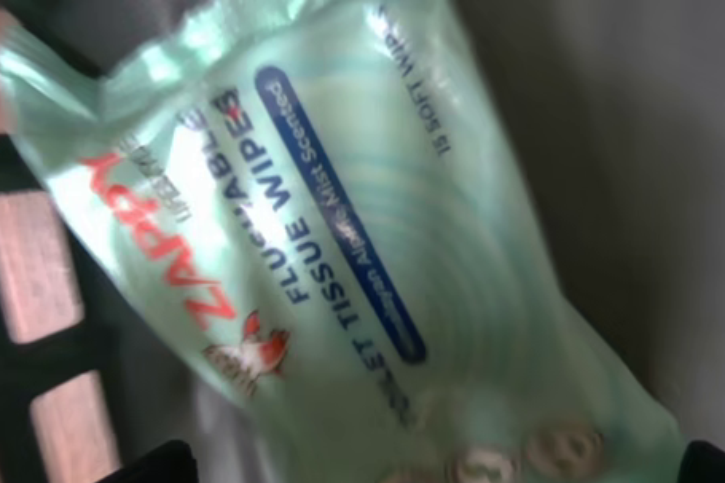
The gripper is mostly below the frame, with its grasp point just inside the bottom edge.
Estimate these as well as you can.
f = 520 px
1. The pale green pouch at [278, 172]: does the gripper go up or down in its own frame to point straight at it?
up
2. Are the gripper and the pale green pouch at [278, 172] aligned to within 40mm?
nope
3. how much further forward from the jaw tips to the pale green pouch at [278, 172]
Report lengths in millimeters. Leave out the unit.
5
